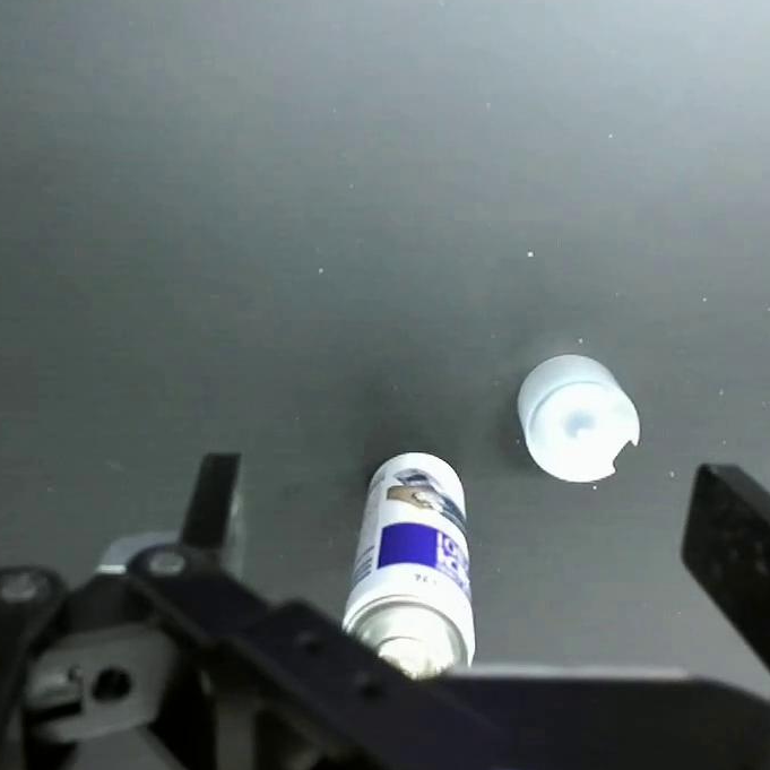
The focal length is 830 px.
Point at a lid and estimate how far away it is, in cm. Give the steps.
Pixel: (578, 421)
Endpoints: (535, 368), (614, 472)
Span in the image = √((614 − 535)² + (472 − 368)²) = 131 px
Actual span ≈ 7.2 cm
Distance = focal length × actual span / span in the image = 830 × 7.2 / 131 = 45.6 cm
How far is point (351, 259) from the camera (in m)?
0.490
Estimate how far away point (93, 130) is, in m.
0.486
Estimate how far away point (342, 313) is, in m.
0.502
